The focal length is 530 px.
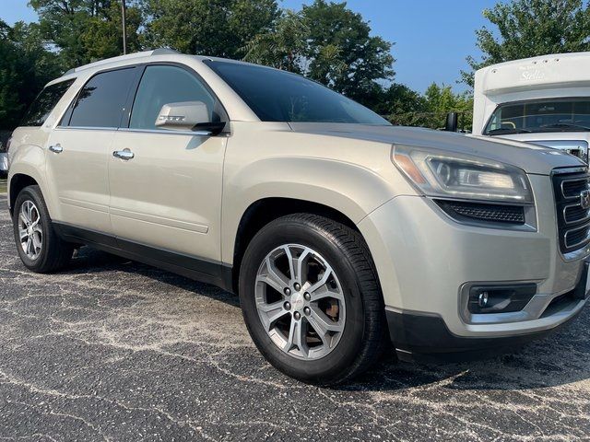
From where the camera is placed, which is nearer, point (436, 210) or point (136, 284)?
point (436, 210)

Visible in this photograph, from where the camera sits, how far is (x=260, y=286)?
2.85 meters

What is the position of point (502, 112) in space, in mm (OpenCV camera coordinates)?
(3330, -1735, 8477)

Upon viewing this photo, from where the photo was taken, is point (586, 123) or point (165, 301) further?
point (586, 123)

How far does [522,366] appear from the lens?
2.99 m

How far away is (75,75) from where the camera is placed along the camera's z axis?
4.71m

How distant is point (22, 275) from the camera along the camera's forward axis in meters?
4.80

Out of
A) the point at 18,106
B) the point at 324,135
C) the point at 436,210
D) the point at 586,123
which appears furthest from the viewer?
the point at 18,106

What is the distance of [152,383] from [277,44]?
24968 mm

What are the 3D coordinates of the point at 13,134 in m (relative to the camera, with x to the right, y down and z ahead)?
(-2.75, -0.84, 5.17)

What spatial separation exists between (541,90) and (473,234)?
699cm

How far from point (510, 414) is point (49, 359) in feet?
8.06

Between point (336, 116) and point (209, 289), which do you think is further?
point (209, 289)

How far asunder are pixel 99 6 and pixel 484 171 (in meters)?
55.8

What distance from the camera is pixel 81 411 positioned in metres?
2.45

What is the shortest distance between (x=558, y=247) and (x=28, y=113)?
491 cm

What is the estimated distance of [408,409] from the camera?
249 centimetres

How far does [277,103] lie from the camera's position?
3367 millimetres

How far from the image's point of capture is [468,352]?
92.3 inches

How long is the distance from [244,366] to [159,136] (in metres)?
1.56

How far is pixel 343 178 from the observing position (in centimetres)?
246

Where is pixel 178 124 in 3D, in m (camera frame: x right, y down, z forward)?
(-0.66, -0.55, 3.02)

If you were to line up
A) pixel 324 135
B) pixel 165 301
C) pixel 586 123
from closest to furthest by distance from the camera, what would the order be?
pixel 324 135, pixel 165 301, pixel 586 123
